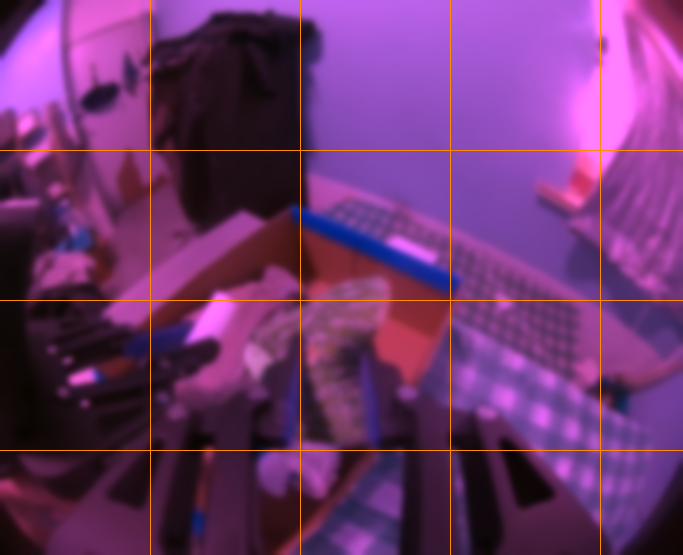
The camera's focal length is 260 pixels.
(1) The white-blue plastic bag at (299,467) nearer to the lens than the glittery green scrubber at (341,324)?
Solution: No
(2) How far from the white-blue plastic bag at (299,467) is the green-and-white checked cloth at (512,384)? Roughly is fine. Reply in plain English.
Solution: The distance of the green-and-white checked cloth at (512,384) from the white-blue plastic bag at (299,467) is about 278 mm.
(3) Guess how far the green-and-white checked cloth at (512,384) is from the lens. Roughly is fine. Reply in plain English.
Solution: The green-and-white checked cloth at (512,384) lies at roughly 258 mm from the camera.
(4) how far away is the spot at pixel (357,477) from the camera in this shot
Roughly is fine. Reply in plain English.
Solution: Along the camera's viewing axis, the spot at pixel (357,477) is 126 mm out.
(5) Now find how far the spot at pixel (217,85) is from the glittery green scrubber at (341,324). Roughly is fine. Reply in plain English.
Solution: The distance from the glittery green scrubber at (341,324) to the spot at pixel (217,85) is 974 mm.
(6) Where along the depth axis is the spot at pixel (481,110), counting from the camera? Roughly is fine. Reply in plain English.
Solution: The camera sees the spot at pixel (481,110) at a depth of 600 mm.
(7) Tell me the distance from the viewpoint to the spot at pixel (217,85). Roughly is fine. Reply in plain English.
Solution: The z-distance from the camera to the spot at pixel (217,85) is 677 mm.
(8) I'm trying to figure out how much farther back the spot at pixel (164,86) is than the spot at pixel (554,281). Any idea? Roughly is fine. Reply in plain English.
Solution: Compared with the spot at pixel (554,281), the spot at pixel (164,86) is farther from the lens by 148 mm.
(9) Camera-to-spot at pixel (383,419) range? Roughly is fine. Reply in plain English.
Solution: The distance from the camera to the spot at pixel (383,419) comes out to 68 mm.
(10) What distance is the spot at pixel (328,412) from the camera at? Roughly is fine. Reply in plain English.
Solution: From the lens, the spot at pixel (328,412) is about 104 mm away.
